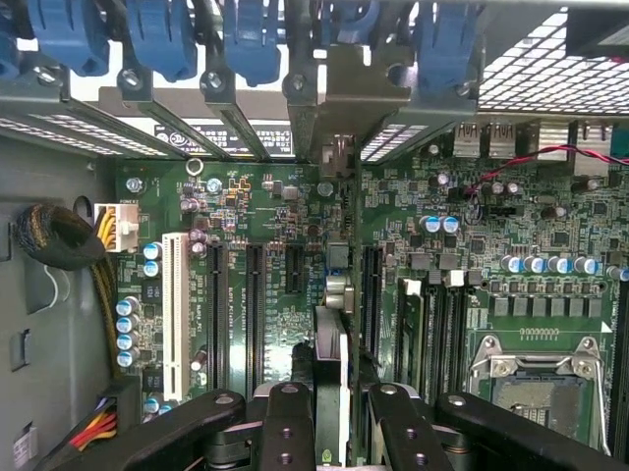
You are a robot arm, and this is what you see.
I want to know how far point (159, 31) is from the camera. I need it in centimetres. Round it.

8

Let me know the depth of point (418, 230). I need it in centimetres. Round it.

21

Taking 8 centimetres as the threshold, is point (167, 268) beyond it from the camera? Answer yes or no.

yes

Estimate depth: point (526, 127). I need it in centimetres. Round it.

18

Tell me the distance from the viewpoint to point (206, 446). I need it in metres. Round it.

0.09

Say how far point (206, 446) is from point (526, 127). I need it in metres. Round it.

0.19

